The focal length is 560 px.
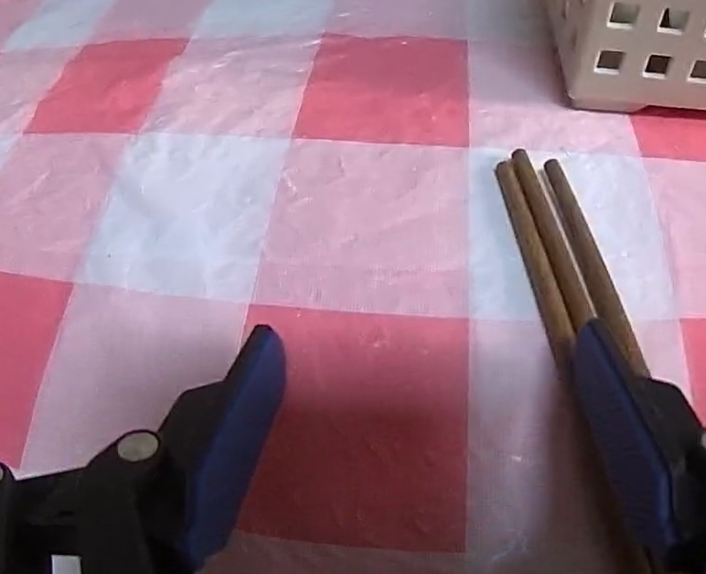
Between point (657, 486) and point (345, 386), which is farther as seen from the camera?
point (345, 386)

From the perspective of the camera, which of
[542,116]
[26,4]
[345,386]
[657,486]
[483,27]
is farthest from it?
[26,4]

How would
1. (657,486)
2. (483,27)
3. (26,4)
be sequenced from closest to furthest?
(657,486)
(483,27)
(26,4)

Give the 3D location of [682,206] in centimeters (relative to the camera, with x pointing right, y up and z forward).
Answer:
(10.0, 2.2, 15.0)

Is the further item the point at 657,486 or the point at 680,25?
the point at 680,25

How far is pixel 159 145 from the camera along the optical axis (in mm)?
178

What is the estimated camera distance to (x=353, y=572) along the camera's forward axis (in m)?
0.111

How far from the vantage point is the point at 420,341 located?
0.450 ft

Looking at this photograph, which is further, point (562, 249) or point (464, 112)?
point (464, 112)

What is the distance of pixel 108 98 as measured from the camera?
194mm

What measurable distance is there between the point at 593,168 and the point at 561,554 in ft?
0.369

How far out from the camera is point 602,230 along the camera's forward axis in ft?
0.486

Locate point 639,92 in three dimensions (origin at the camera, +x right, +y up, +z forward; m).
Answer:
(0.094, 0.062, 0.160)

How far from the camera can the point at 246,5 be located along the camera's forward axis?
0.218 m

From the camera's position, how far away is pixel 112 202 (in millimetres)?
167

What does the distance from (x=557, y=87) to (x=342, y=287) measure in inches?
4.17

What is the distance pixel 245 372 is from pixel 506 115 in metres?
0.122

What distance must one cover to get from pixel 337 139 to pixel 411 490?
107mm

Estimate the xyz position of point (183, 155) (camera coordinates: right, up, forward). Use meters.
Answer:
(-0.056, 0.041, 0.174)

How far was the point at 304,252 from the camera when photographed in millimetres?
152

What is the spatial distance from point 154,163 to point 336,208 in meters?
0.065

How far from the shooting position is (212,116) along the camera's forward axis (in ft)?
0.599
